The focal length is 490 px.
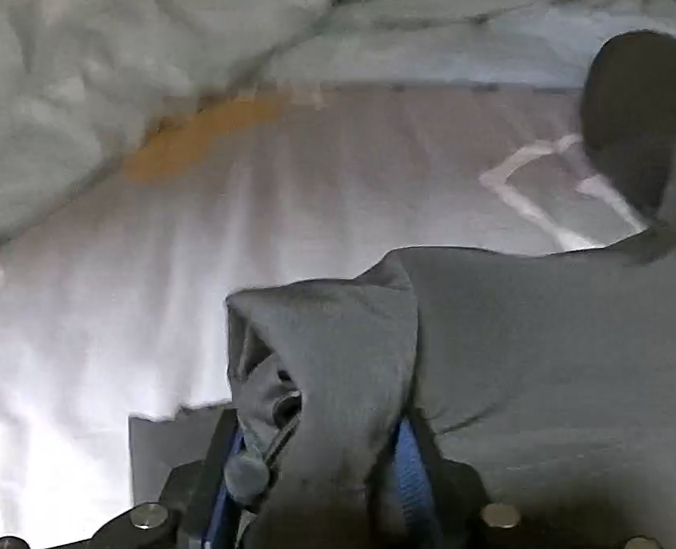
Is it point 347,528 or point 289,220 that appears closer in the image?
point 347,528

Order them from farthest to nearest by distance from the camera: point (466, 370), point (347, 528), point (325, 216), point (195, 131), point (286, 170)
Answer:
1. point (195, 131)
2. point (286, 170)
3. point (325, 216)
4. point (466, 370)
5. point (347, 528)

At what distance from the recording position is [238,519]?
9.0cm

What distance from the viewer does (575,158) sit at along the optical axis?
0.288 m

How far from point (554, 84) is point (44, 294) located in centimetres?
40.5

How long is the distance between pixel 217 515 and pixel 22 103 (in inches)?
16.22

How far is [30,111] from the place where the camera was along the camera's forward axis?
0.339 meters

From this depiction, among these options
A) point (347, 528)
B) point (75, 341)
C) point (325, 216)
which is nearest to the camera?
point (347, 528)

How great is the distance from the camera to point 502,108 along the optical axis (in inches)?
13.59

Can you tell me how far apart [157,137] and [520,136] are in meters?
0.285

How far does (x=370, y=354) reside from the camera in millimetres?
128

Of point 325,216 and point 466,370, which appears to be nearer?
point 466,370

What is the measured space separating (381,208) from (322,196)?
0.118ft

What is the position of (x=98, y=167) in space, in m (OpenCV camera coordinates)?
(-0.186, -0.086, 0.345)

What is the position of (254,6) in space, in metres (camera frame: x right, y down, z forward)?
(-0.070, -0.235, 0.381)

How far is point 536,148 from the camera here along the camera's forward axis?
301 millimetres

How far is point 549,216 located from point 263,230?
0.154m

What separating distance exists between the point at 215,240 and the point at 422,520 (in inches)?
8.16

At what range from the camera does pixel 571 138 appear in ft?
1.007

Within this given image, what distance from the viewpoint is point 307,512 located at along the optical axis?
0.097m

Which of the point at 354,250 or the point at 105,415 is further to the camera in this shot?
the point at 354,250

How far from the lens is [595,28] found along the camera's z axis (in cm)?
35.7

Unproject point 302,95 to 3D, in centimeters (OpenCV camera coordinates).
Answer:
(-2.8, -15.1, 39.5)
